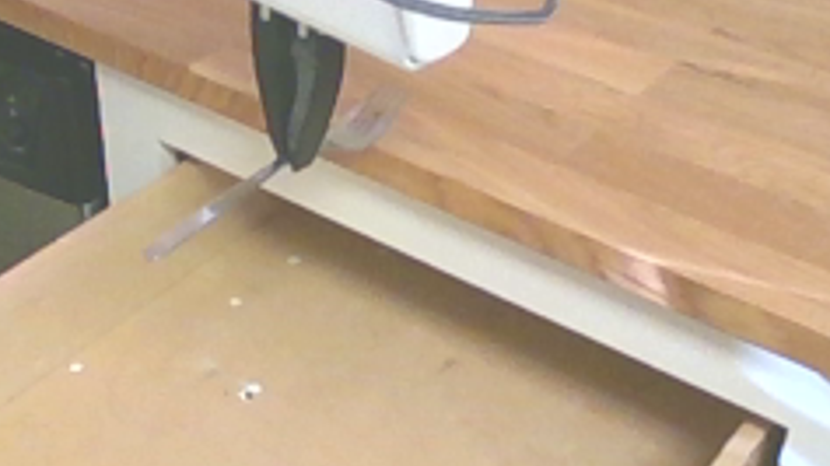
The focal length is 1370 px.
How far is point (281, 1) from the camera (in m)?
0.684
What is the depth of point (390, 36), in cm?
63.4
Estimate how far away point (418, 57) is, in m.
0.627
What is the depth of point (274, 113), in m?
0.737
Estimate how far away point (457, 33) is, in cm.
63.7
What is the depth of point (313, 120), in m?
0.726
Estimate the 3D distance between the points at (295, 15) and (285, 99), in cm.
6.3
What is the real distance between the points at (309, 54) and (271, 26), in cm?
2.9
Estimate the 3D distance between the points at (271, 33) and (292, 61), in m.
0.019
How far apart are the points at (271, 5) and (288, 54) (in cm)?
3.0
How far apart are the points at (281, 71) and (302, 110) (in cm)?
2.3
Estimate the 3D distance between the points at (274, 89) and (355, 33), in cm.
9.0
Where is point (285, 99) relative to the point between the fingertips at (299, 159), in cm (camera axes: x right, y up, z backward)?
-0.8, 3.2, 2.6
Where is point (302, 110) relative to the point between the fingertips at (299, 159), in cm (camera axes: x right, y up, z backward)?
0.1, 2.6, 3.8
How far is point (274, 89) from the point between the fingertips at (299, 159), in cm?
4.8
